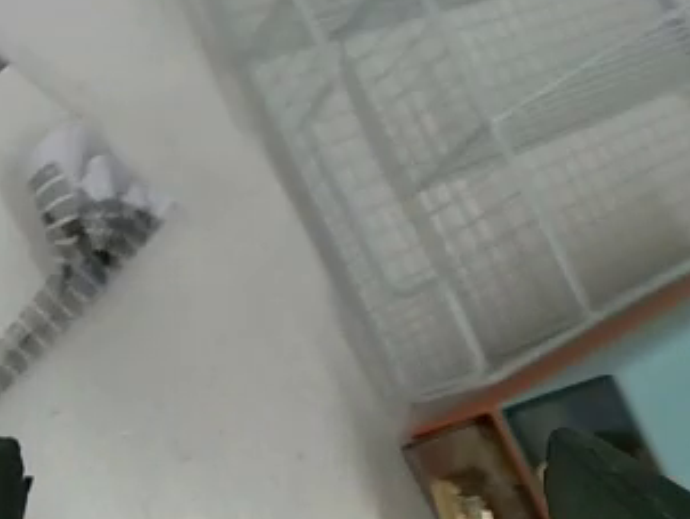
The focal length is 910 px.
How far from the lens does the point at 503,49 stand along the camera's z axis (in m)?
0.519

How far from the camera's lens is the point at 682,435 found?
0.292m

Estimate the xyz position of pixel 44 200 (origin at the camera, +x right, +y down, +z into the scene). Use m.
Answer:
(-0.110, -0.022, 0.330)

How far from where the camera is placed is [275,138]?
1.443 feet

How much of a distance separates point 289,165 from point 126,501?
0.575ft

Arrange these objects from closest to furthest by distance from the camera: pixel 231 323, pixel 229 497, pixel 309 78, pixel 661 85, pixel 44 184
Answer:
pixel 44 184 → pixel 229 497 → pixel 231 323 → pixel 309 78 → pixel 661 85

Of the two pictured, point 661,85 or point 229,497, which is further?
point 661,85

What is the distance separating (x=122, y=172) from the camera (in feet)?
1.165

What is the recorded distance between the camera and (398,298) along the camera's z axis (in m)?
0.437

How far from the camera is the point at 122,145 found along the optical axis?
407 mm

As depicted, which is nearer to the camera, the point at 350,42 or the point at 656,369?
the point at 656,369

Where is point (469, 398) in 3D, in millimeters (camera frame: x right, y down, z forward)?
(57, 64, 414)

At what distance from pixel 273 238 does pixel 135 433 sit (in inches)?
4.38

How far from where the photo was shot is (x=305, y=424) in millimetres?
399

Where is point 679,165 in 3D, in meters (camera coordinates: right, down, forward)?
(0.197, -0.055, 0.545)

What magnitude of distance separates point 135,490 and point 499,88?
0.293 m

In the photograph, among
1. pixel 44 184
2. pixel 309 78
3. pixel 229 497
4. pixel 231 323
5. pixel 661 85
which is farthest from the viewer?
pixel 661 85

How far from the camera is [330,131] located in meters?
0.453

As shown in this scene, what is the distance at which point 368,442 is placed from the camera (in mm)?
408

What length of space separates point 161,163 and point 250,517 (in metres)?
0.163

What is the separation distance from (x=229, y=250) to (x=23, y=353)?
11.3 centimetres

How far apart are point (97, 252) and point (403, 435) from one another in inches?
6.52

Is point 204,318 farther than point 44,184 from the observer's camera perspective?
Yes
